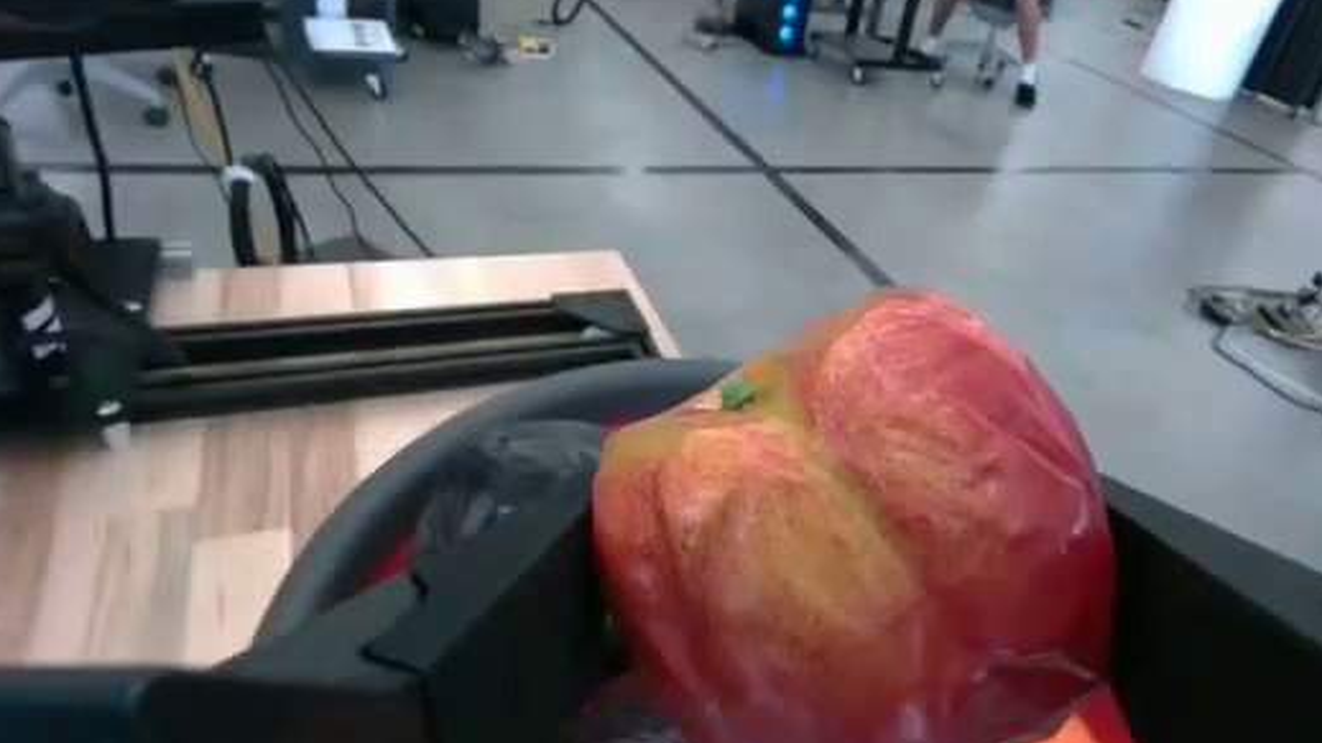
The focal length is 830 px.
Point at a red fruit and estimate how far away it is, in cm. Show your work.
Position in the image: (851, 529)
Endpoints: (654, 691), (1088, 454)
Apparent size = √((1088 − 654)² + (691 − 454)²) = 494 px
Physical size ≈ 5.4 cm
Depth = focal length × physical size ÷ apparent size = 830 × 5.4 ÷ 494 = 9.1 cm
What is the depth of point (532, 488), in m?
0.172
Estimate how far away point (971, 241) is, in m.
3.054
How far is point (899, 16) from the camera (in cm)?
467.8
